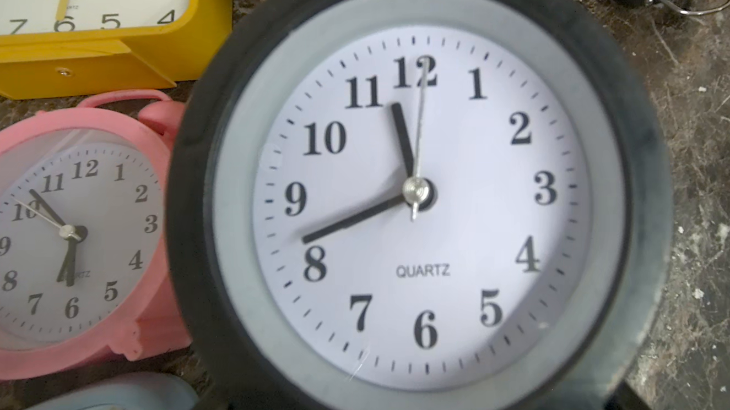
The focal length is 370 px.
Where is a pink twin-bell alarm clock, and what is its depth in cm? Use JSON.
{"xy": [50, 238], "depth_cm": 16.4}
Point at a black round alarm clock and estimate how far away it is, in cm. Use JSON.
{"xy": [420, 193], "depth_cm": 8.2}
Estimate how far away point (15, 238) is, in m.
0.163
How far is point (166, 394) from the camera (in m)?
0.146
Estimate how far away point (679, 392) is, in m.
0.191
